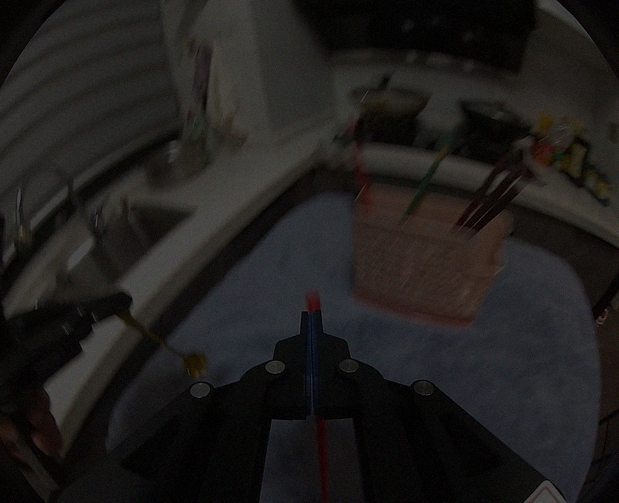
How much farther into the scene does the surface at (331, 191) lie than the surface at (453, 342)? Depth difference is 526 mm.
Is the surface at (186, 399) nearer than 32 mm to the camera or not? no
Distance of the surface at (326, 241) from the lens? About 451 mm.
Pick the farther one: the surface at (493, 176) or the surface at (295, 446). It's the surface at (295, 446).
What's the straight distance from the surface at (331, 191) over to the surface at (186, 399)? Around 786 mm, point to point.
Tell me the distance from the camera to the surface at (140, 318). 309 mm, roughly.
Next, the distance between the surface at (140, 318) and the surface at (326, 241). It comes to 363 mm.
